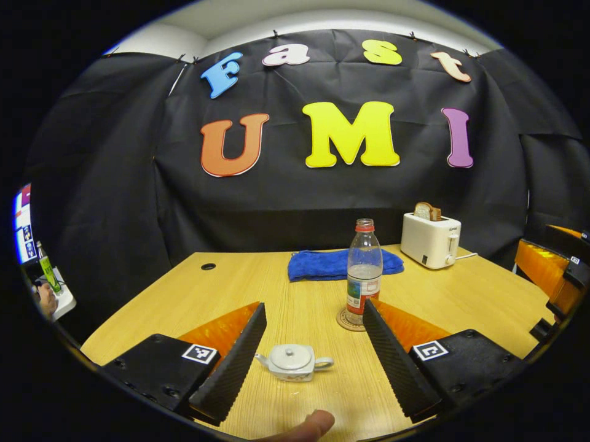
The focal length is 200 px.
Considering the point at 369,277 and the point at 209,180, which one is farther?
the point at 209,180

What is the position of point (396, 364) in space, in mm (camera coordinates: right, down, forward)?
(47, 80, 61)

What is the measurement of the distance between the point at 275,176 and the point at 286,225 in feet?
0.68

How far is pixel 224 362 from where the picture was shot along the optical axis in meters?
0.06

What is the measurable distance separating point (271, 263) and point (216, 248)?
295 millimetres

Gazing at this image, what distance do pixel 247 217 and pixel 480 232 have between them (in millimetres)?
981

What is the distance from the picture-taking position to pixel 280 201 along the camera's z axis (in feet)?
2.28

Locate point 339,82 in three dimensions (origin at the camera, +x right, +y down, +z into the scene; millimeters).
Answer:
(156, -625, 578)

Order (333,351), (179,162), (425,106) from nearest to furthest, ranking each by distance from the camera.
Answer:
(333,351), (425,106), (179,162)

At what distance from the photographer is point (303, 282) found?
19.56 inches

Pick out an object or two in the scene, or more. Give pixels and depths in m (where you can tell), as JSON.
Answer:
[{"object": "water bottle", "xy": [364, 270]}, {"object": "table", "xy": [464, 294], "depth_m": 0.301}]

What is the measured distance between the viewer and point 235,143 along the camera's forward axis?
697mm

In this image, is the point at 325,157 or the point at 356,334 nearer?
the point at 356,334

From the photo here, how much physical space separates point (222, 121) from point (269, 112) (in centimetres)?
20.7

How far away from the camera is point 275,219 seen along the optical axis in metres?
0.71

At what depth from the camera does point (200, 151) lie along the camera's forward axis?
70.7cm

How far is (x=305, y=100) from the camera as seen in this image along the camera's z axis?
62.4 centimetres

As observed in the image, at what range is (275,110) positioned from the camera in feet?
2.18
